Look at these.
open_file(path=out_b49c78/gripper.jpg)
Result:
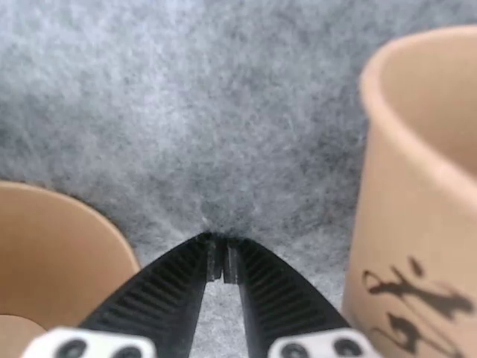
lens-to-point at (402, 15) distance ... 13.6 cm
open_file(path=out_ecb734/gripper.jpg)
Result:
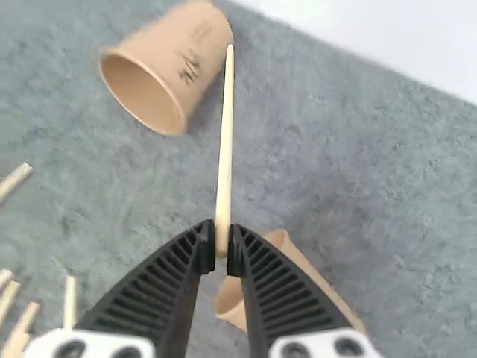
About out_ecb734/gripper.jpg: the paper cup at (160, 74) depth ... 22.3 cm
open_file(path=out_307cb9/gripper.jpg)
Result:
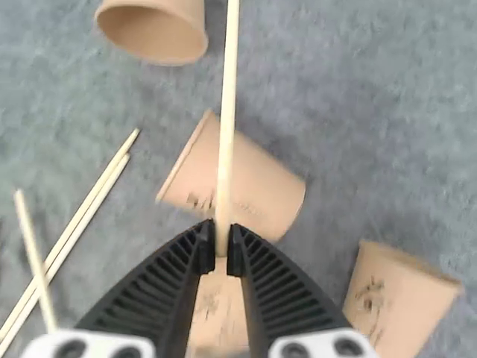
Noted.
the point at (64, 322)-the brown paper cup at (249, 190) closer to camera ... the brown paper cup at (249, 190)
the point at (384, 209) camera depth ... 29.0 cm
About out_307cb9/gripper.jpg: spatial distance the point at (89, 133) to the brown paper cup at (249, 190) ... 14.0 cm
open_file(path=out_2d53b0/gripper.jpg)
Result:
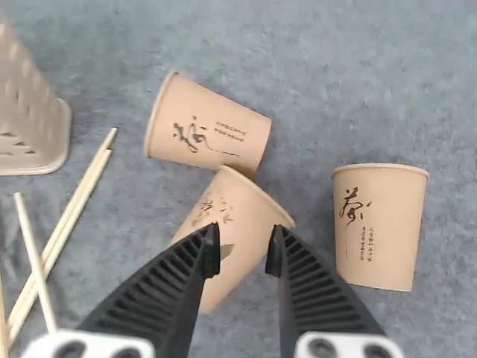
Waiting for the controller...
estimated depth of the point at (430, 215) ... 30.9 cm
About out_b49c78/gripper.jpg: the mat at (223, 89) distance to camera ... 15.2 cm
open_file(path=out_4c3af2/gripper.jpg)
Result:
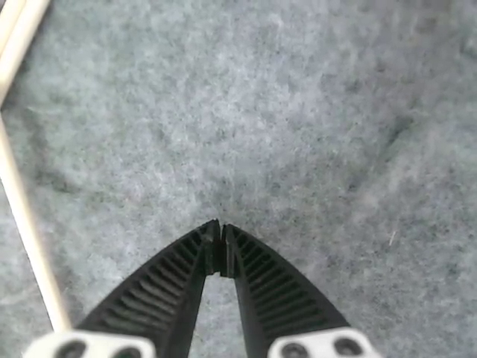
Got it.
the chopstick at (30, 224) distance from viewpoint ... 11.8 cm
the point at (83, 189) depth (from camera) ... 12.5 cm
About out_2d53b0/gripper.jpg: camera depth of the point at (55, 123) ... 28.1 cm
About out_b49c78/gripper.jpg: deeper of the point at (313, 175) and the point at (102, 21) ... the point at (313, 175)
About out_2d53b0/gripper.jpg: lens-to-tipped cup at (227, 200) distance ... 21.8 cm
